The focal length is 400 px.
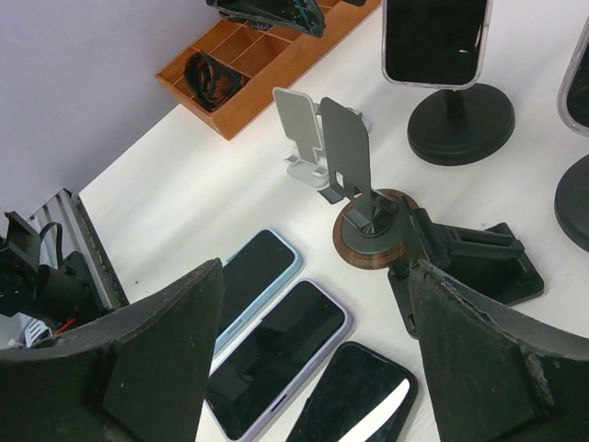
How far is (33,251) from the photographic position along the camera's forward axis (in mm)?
477

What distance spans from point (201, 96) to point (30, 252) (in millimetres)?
301

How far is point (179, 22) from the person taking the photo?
74.5 centimetres

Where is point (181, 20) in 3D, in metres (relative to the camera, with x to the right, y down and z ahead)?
(-0.206, -0.369, 0.745)

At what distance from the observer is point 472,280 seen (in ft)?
1.026

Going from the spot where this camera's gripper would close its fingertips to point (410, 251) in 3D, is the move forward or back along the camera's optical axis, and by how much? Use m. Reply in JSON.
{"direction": "forward", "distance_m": 0.149}

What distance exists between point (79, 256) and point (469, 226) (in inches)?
21.36

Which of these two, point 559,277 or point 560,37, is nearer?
point 559,277

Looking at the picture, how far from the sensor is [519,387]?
0.064 metres

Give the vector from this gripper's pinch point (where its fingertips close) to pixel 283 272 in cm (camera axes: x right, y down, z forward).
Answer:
(-1.8, 3.5, 26.2)

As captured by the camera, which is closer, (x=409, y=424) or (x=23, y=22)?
(x=409, y=424)

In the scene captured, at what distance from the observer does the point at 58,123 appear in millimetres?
721

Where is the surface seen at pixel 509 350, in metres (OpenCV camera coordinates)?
(0.038, 0.023, 0.068)

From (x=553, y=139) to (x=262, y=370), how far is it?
353 mm

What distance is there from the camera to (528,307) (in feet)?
0.978

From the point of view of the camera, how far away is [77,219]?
68.0 centimetres

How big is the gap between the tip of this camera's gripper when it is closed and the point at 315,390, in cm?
21.8

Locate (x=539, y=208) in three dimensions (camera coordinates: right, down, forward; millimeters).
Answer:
(218, -11, 337)

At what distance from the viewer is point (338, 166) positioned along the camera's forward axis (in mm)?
352

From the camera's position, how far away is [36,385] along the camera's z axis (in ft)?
0.174

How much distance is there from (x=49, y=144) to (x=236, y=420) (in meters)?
0.622

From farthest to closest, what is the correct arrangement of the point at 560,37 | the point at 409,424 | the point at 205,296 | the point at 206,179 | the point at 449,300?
the point at 206,179
the point at 560,37
the point at 409,424
the point at 205,296
the point at 449,300

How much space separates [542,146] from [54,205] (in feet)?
2.538

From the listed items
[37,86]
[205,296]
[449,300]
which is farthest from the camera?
[37,86]

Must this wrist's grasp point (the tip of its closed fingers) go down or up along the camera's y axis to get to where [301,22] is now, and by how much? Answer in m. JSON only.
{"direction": "up", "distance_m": 0.158}

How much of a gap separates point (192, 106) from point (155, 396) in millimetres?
604

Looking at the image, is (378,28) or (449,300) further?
(378,28)
